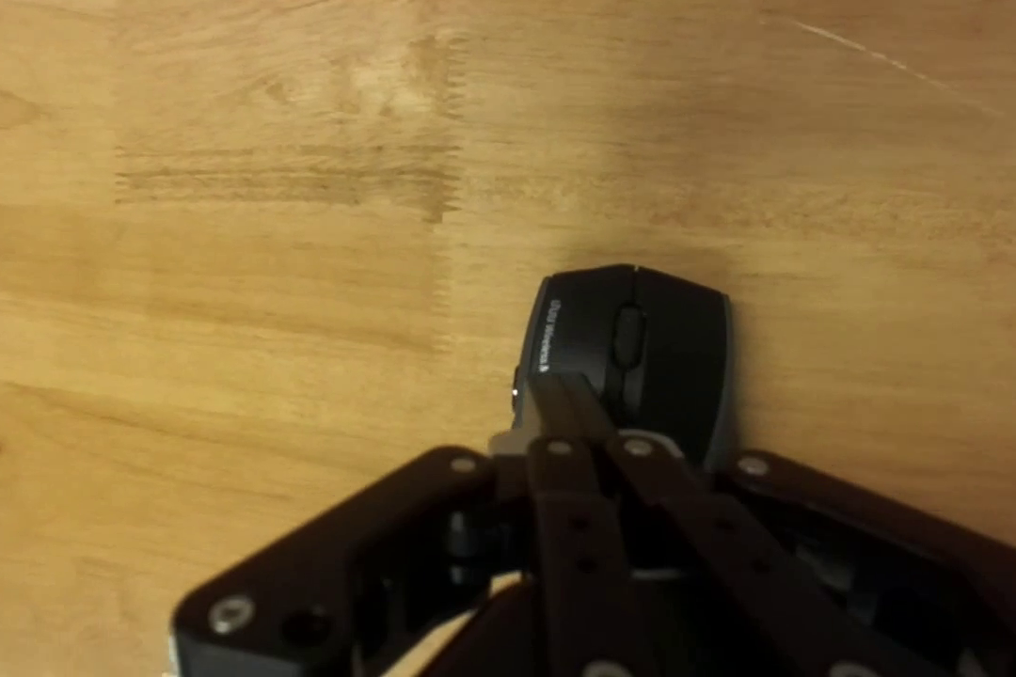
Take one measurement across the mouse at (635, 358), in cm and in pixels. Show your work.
Physical size ≈ 5.9 cm
Edges: (526, 335), (733, 380)
Apparent size = √((733 − 526)² + (380 − 335)²) = 212 px
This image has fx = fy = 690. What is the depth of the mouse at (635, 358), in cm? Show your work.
Distance from the camera = focal length × physical size ÷ apparent size = 690 × 5.9 ÷ 212 = 19.2 cm
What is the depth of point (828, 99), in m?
0.189
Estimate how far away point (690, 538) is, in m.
0.095
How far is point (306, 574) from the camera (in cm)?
9.3
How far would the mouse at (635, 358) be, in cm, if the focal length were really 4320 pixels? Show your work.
Distance from the camera = focal length × physical size ÷ apparent size = 4320 × 5.9 ÷ 212 = 120.2 cm
